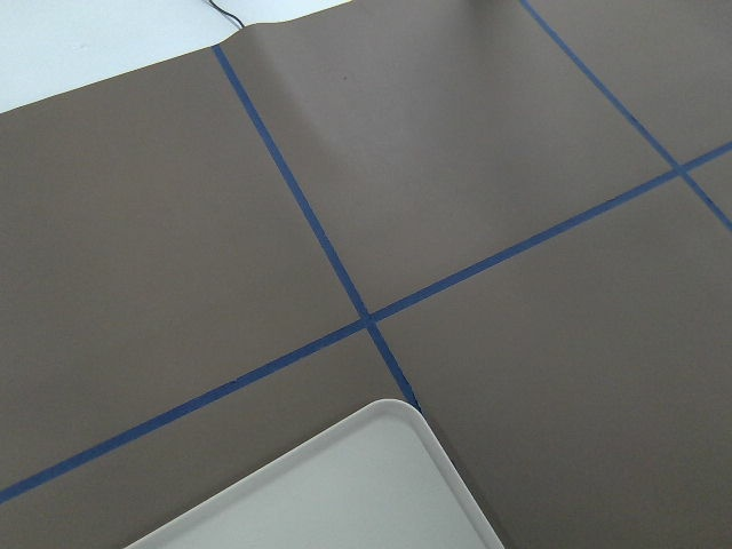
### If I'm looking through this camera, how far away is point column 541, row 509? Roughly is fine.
approx. 0.44 m

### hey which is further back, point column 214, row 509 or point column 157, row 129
point column 157, row 129

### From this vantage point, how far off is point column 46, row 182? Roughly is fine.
approx. 0.55 m

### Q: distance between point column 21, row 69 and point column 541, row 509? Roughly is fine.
approx. 0.85 m

